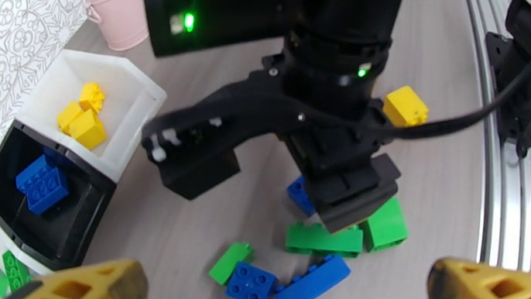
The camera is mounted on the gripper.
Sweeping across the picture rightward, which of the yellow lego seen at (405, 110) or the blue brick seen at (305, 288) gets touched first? The blue brick
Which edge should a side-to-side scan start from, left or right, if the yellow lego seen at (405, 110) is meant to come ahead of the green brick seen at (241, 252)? Right
